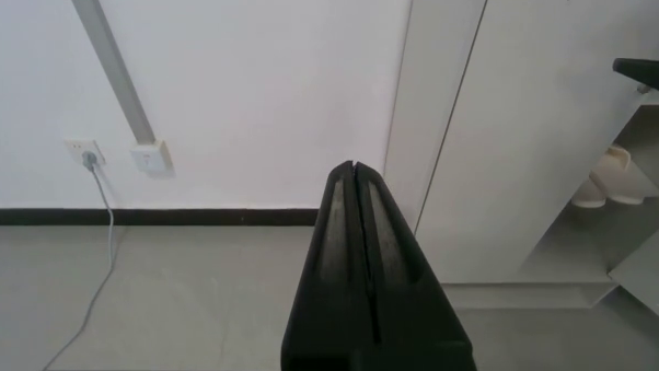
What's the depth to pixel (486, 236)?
About 64.8 cm.
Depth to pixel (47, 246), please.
About 97.4 cm.
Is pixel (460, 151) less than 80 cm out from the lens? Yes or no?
Yes.
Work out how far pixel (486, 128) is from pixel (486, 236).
About 26.0 cm.
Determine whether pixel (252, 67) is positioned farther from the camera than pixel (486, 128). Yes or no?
Yes.
